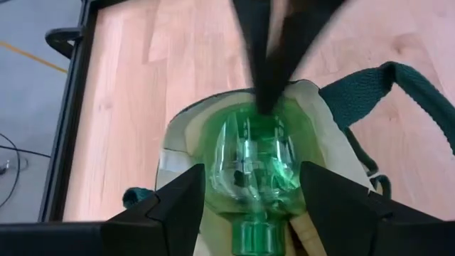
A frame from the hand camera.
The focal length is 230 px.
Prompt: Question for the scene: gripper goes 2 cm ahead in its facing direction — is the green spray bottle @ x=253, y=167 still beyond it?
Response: No.

